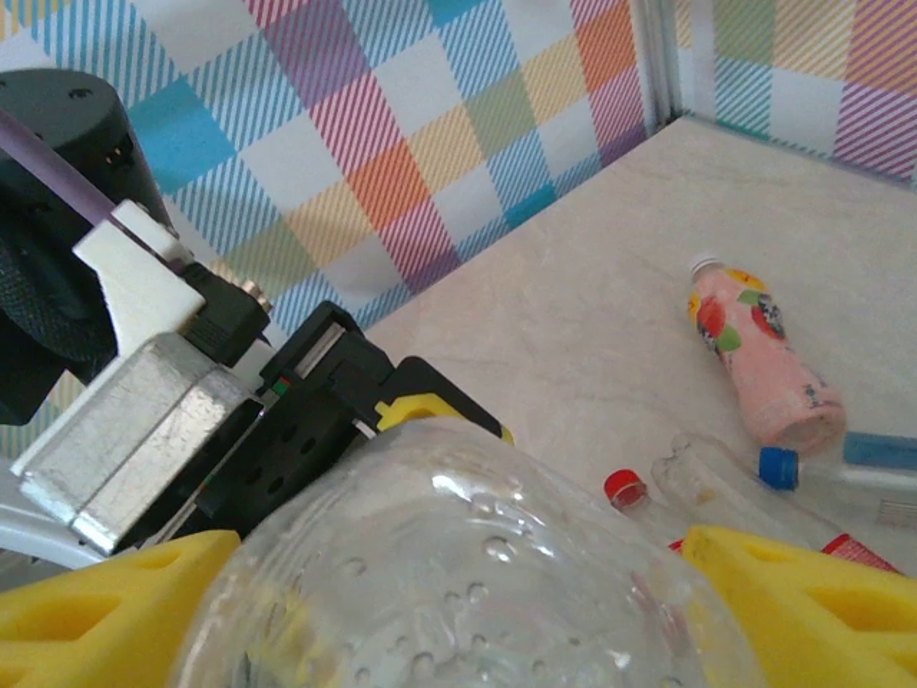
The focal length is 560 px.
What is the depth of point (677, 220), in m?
0.656
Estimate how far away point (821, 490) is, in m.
0.415
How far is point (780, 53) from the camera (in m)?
0.630
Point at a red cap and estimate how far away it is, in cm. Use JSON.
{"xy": [623, 489], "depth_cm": 44.0}
